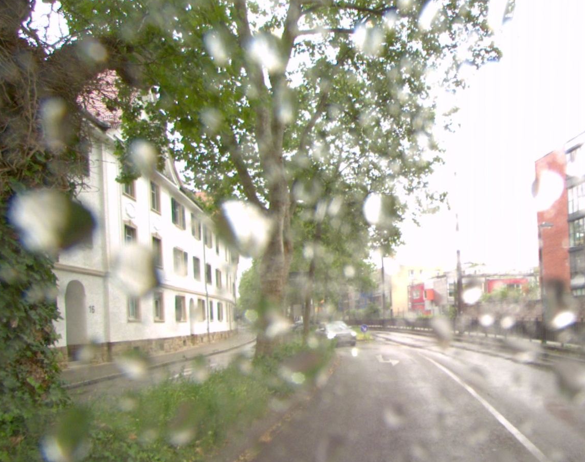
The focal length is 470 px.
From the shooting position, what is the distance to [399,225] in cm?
2178

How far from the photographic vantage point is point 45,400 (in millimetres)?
3685

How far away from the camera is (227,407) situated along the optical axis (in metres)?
6.25

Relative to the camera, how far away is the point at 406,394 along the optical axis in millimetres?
8976

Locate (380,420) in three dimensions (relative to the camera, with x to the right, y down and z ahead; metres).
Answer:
(1.37, 2.94, 6.88)

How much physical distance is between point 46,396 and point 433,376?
965 cm

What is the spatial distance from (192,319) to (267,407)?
28120mm

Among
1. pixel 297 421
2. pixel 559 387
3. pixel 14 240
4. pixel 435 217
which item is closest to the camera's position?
pixel 14 240

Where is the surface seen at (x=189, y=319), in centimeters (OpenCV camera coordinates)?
(-643, 597, 3268)

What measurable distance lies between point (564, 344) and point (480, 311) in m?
35.9

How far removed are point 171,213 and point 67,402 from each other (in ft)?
91.7

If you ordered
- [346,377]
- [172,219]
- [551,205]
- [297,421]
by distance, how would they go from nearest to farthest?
1. [297,421]
2. [346,377]
3. [172,219]
4. [551,205]

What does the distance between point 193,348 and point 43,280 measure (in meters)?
29.4

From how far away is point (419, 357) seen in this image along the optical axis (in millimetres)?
16884

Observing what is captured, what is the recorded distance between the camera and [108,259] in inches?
885

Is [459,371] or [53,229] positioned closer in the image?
[53,229]

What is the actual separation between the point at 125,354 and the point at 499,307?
111 ft

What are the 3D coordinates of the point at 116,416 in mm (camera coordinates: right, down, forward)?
(-2451, 2671, 7070)

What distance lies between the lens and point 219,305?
42.4m

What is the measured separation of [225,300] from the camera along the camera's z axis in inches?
1786

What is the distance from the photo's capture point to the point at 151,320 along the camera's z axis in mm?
26059

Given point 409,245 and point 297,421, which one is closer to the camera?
point 297,421

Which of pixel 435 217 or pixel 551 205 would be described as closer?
pixel 435 217
